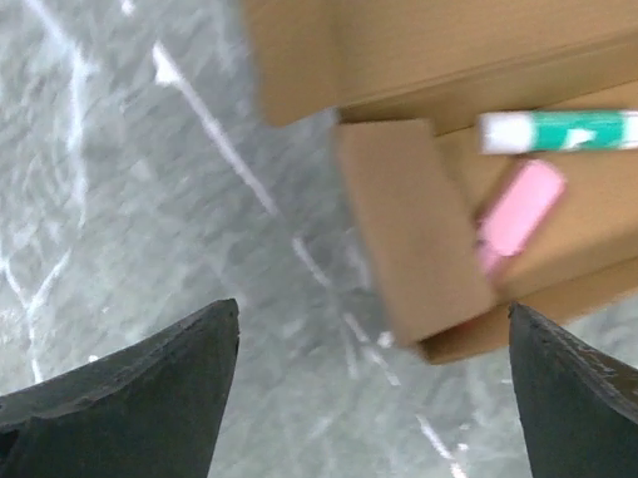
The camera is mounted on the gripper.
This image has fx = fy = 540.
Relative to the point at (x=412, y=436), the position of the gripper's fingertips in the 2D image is higher.
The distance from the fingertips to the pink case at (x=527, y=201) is 13cm.
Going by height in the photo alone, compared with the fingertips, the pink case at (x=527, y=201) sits higher.
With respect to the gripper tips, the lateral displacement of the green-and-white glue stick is 10cm to the right.
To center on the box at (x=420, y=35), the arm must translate right.
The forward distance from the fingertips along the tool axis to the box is 11cm.
